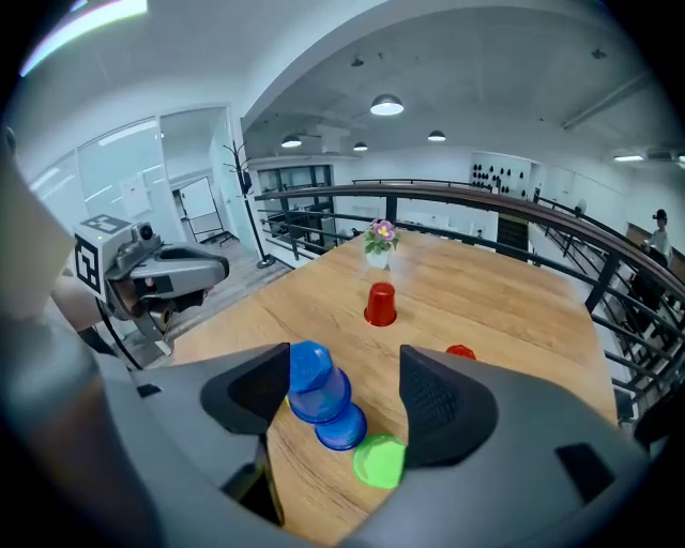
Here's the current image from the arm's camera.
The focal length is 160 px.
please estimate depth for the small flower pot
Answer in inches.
17.3 inches

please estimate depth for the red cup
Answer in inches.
12.1 inches

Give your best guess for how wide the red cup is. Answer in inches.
2.1 inches

